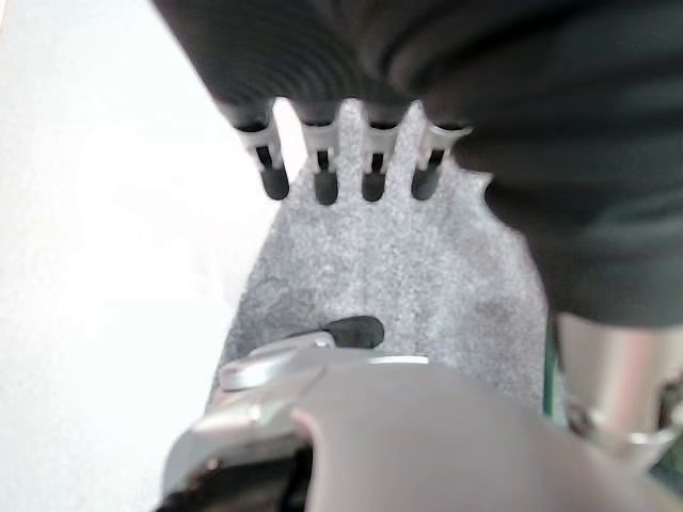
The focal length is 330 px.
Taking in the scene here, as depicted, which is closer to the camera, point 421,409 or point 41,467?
point 421,409

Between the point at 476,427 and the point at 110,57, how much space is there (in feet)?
3.143

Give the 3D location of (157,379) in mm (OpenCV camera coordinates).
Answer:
(-352, 188, 620)

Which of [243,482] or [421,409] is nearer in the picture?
[243,482]

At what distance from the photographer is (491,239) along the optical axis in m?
0.669

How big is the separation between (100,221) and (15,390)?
0.342 meters

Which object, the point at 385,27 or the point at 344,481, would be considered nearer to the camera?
the point at 385,27

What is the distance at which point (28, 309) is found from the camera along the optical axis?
62.6 centimetres

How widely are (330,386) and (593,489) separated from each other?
8.6 cm

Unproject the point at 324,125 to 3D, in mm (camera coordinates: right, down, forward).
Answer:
(-8, -47, 104)

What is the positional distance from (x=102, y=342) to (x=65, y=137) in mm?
427

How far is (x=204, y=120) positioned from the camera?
0.693 metres

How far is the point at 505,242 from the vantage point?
0.671 metres

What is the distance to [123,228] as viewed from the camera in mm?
655

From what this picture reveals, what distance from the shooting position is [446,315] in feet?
2.121

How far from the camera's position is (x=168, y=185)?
0.671 meters

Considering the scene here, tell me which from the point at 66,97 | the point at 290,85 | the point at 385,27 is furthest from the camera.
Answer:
the point at 66,97

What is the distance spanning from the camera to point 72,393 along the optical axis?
609 millimetres

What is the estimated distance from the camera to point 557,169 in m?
0.052

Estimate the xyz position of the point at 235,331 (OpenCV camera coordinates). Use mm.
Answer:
(-210, 101, 620)

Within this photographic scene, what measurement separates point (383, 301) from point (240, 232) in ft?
1.024

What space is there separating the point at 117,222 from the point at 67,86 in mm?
323

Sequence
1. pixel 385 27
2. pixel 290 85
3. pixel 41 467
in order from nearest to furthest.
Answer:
pixel 385 27
pixel 290 85
pixel 41 467
